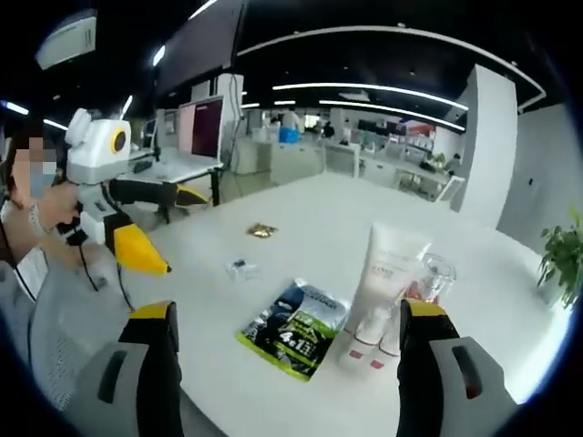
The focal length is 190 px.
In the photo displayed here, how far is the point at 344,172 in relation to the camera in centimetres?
198.4

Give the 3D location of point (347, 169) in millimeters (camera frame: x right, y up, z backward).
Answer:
(635, 533, -1955)

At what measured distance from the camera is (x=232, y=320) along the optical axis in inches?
10.22

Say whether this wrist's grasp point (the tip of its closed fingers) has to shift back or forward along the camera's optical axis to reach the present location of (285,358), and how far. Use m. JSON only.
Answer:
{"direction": "forward", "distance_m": 0.080}

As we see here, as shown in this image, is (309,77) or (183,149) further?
(309,77)

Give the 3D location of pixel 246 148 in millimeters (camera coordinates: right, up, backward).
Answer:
(-782, 1330, -3411)

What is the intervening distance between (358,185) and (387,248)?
88.5cm

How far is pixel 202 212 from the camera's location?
0.593m

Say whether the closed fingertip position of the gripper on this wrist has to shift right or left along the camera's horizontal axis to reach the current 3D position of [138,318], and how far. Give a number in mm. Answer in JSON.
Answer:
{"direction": "left", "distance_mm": 92}

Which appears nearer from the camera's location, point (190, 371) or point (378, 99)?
point (190, 371)

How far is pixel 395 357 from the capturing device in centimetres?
13.7

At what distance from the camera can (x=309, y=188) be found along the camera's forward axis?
84.8 cm

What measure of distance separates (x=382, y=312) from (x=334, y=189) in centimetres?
76.4

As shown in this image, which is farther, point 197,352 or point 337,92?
point 337,92

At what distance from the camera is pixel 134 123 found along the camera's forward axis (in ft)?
4.864

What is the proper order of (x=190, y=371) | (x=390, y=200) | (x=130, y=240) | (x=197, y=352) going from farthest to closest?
(x=390, y=200)
(x=197, y=352)
(x=190, y=371)
(x=130, y=240)

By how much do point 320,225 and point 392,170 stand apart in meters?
1.975

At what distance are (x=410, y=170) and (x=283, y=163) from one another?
6.063 ft

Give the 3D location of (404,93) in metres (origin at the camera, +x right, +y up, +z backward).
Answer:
(2.825, 3.059, -3.295)

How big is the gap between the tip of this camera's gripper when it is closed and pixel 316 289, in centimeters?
21.9

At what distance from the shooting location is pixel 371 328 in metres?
0.149

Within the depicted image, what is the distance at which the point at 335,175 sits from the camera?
1140 millimetres

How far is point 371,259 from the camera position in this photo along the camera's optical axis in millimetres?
173

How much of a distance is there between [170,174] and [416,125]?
523.5 cm

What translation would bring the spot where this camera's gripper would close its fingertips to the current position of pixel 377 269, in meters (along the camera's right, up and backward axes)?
(0.076, 0.007, -0.043)

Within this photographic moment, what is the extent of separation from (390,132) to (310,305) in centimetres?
509.1

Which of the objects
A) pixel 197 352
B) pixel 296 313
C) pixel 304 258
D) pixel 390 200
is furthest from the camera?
pixel 390 200
